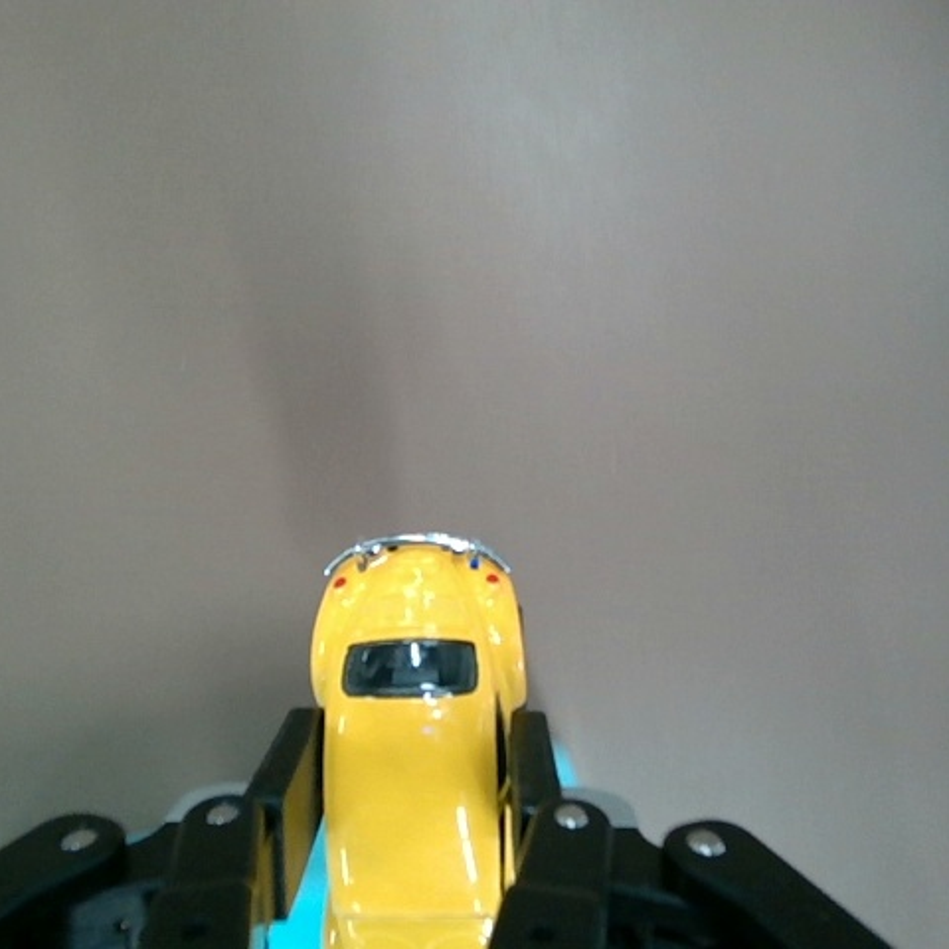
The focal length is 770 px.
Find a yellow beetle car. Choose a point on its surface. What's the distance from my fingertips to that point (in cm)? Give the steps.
Where the fingertips would meet: pixel (421, 756), depth ≈ 16.4 cm
Yellow beetle car: pixel (420, 683), depth ≈ 14.6 cm
Forward = object depth − fingertip depth = 14.6 − 16.4 = -1.8 cm
Right of the fingertips ≈ 0.1 cm
Down from the fingertips ≈ -2.0 cm
Distance = √(forward² + right² + down²) = √((-1.8)² + 0.1² + (-2.0)²) = 2.7 cm
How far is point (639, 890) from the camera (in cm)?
10.6
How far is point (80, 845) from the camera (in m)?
0.107
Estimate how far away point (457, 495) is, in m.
0.349
